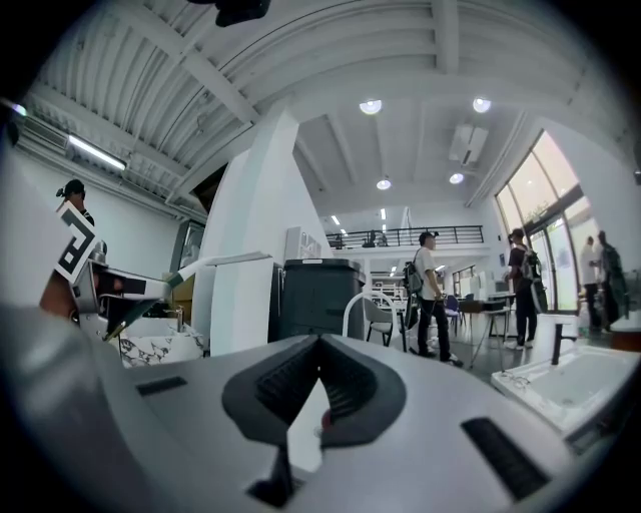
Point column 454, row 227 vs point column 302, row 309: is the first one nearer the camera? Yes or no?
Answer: No.
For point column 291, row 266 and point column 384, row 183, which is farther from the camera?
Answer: point column 384, row 183
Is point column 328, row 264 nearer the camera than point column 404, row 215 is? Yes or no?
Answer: Yes.
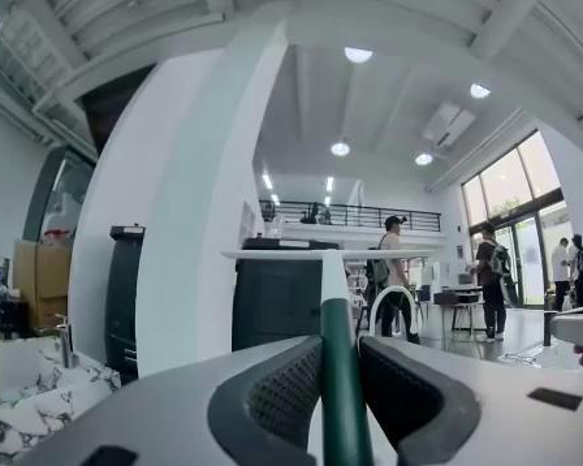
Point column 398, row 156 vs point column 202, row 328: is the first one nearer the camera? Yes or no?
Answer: No.
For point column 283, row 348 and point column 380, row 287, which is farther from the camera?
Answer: point column 380, row 287
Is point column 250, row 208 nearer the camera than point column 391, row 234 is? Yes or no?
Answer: No.
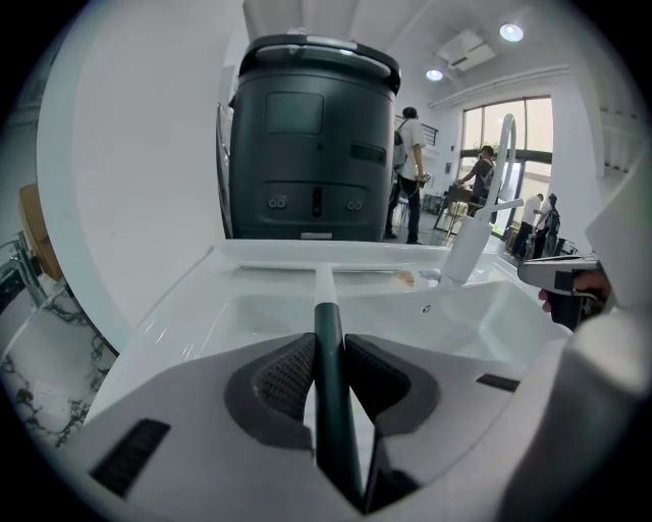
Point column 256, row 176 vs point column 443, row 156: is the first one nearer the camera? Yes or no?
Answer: Yes.
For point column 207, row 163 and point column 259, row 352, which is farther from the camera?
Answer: point column 207, row 163
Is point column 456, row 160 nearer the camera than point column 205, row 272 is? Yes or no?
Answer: No.
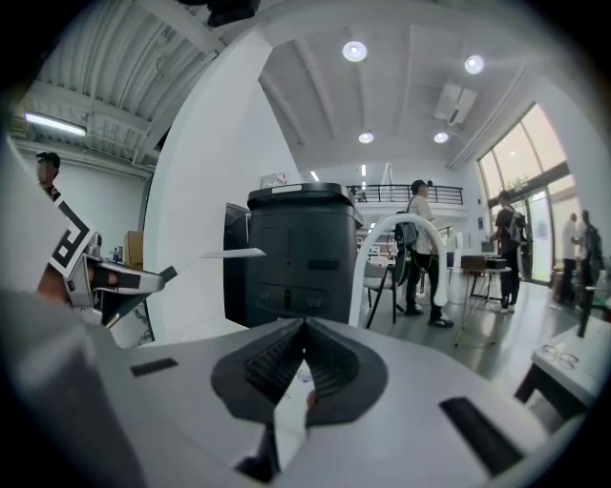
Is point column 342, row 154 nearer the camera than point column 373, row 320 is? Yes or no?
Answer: No.
